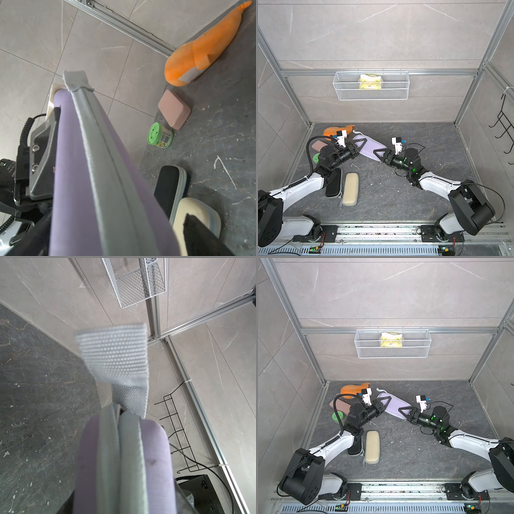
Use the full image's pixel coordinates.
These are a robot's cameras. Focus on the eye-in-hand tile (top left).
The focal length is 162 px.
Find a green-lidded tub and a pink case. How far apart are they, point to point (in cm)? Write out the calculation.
Green-lidded tub: pixel (159, 136), depth ≈ 47.7 cm
Pink case: pixel (174, 109), depth ≈ 48.0 cm
Gap in the image plane ≈ 8.6 cm
Depth gap = 48.0 − 47.7 = 0.3 cm
Distance = √(gap in the image plane² + depth gap²) = √(8.6² + 0.3²) = 8.6 cm
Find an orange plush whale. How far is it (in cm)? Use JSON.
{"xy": [199, 54], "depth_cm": 39.2}
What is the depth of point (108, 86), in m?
0.70
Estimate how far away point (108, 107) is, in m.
0.70
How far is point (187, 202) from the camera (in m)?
0.29
